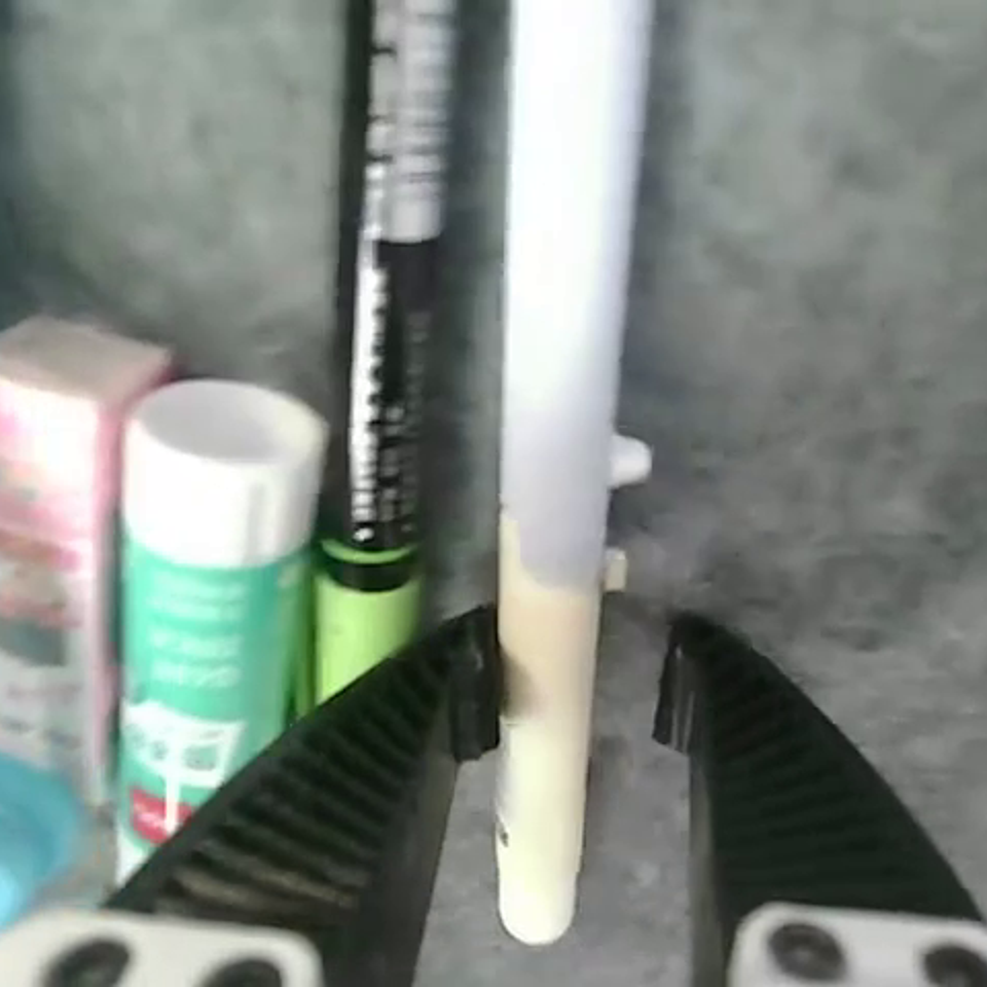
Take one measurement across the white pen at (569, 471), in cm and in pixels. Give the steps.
True span ≈ 1.7 cm
Edges: (501, 470), (647, 474)
Span in the image = √((647 − 501)² + (474 − 470)²) = 146 px
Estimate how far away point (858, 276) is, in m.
0.097
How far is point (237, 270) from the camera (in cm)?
10.0
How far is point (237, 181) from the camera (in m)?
0.096
